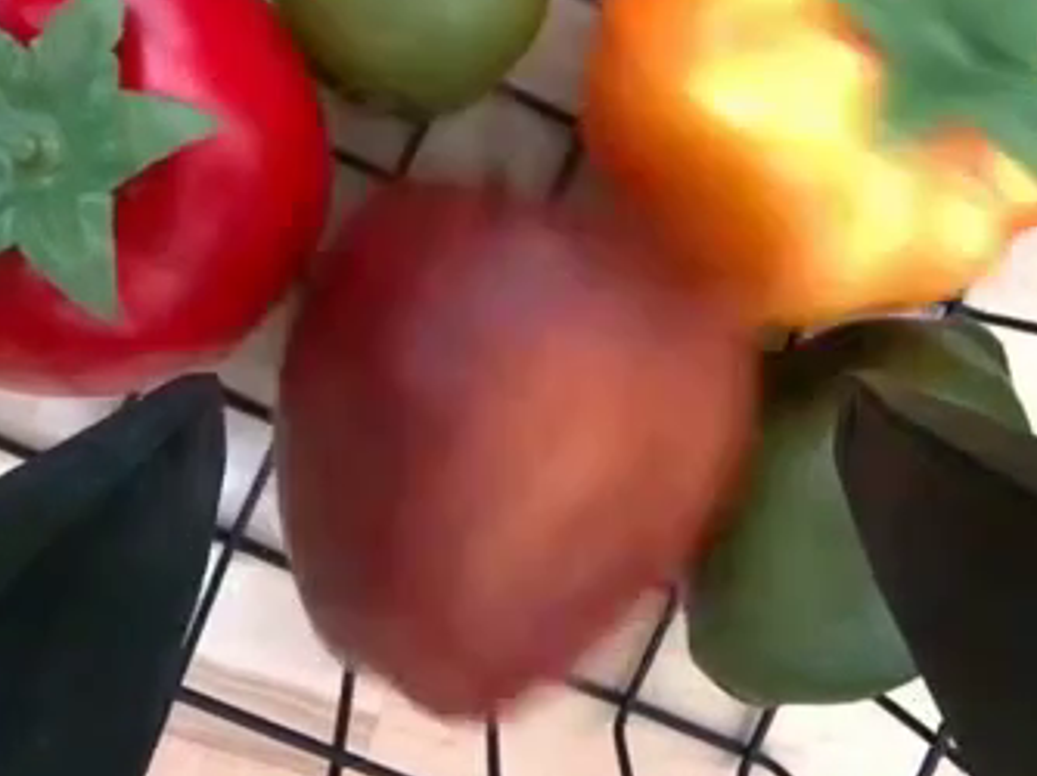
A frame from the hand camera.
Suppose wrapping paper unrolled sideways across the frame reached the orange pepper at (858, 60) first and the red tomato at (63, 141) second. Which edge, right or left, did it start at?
right
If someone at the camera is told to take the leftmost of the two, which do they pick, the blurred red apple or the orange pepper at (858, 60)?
the blurred red apple
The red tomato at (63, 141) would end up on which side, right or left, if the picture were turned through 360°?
left
